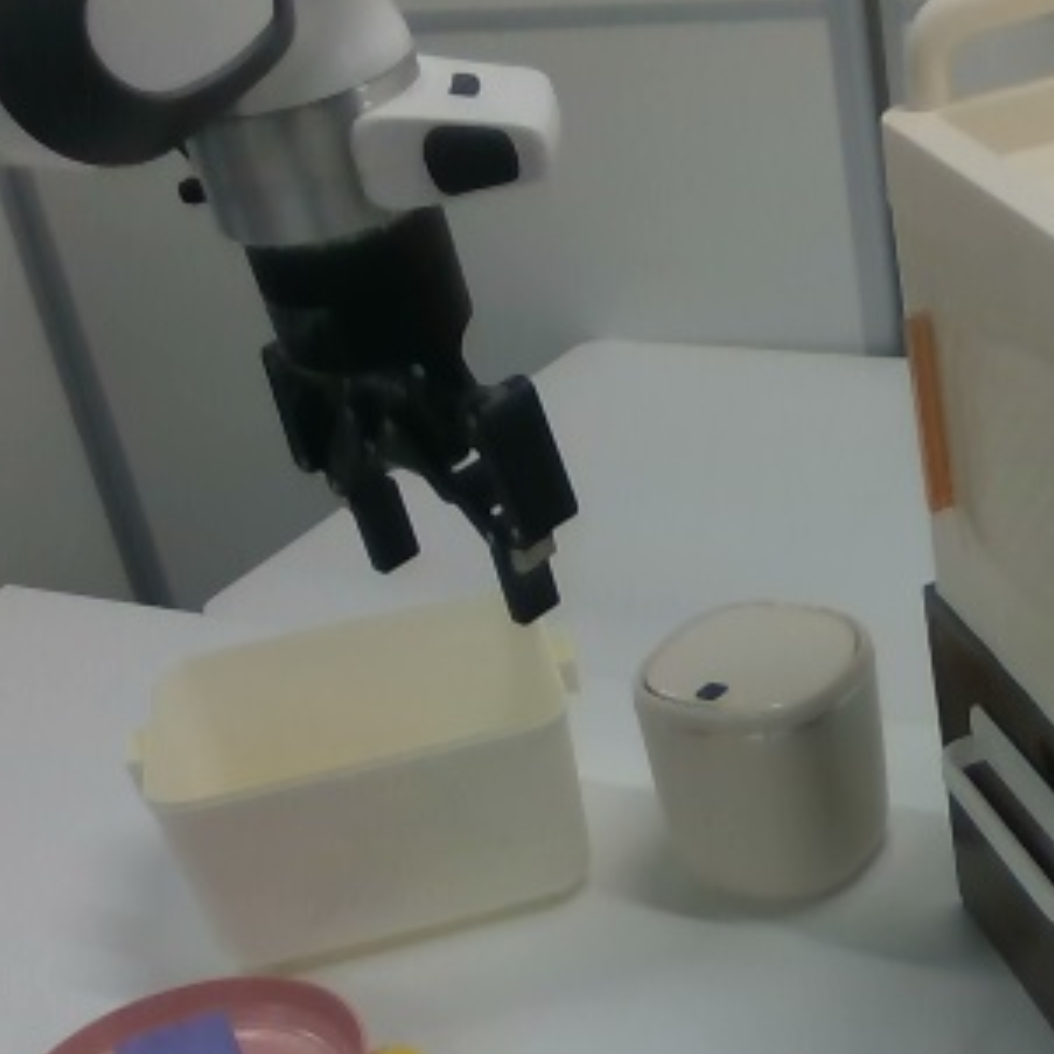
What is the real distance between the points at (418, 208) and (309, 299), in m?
0.058
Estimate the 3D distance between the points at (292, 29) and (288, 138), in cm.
3.7
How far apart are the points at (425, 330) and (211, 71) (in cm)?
14.2
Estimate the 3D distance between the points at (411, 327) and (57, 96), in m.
0.170
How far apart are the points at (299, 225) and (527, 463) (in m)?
0.117
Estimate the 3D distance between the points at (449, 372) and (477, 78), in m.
0.107
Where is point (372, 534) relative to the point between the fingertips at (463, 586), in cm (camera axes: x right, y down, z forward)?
-4.1, -2.3, 1.0
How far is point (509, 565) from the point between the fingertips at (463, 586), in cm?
5.7
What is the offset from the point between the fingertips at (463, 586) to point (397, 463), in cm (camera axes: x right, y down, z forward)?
-1.9, -4.4, -4.3
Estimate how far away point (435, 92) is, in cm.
75.6
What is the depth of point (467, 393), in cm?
80.2
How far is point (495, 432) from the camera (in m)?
0.792
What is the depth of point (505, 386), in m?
0.796
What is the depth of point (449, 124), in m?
0.746
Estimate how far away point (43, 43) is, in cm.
63.3
